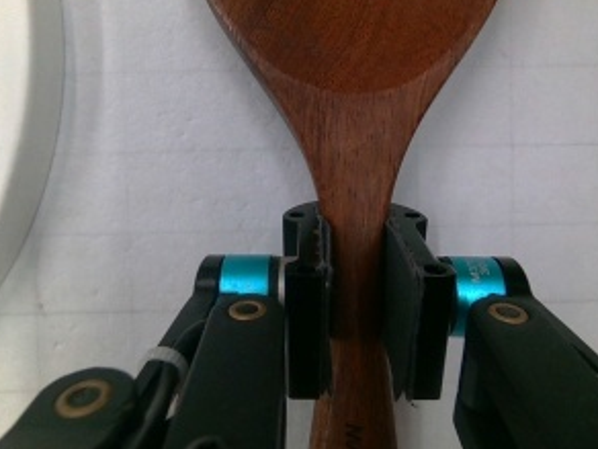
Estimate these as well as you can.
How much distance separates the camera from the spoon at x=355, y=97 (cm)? Approx. 8 centimetres
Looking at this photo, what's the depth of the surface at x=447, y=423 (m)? Approx. 0.11 metres
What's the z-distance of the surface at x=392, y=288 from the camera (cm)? Approx. 8 centimetres
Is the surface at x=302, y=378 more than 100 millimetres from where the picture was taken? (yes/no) No
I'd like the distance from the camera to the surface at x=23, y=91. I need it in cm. Approx. 10 centimetres
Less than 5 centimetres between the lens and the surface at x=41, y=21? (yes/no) No
